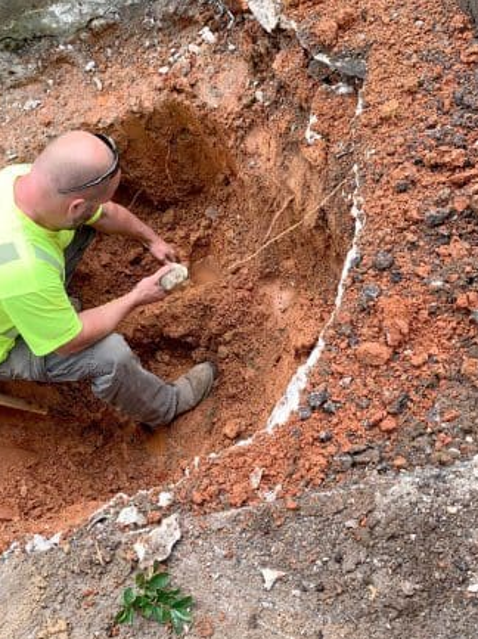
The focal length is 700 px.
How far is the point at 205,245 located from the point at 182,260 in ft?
0.49

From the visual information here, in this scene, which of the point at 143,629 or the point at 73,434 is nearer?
the point at 143,629

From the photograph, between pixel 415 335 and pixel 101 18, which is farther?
pixel 101 18

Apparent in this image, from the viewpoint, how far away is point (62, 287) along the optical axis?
280 centimetres

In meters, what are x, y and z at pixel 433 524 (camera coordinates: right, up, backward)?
(0.55, -0.59, -2.04)

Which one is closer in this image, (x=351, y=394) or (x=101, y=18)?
(x=351, y=394)

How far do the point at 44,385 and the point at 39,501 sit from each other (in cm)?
67

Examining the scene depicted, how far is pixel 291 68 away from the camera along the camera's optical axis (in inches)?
120

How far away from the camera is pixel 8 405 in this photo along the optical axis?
12.1 feet

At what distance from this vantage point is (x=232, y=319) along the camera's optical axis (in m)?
3.43

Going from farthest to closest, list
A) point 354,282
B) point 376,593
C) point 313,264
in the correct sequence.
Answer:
point 313,264
point 354,282
point 376,593

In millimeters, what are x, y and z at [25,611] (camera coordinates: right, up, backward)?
(-707, -969, -2291)

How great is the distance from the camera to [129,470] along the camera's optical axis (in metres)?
3.63

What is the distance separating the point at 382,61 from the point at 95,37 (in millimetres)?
1595

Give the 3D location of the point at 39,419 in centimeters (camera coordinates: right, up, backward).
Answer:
(-112, -56, -386)

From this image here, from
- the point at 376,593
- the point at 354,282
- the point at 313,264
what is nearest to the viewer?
the point at 376,593

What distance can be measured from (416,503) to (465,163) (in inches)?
46.4

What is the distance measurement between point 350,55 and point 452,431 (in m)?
1.55

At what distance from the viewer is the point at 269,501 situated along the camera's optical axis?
2.23m

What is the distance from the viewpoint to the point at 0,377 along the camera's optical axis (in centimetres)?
344

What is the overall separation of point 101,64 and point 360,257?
6.29 ft

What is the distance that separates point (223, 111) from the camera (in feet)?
10.8

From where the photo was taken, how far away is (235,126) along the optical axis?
3284mm
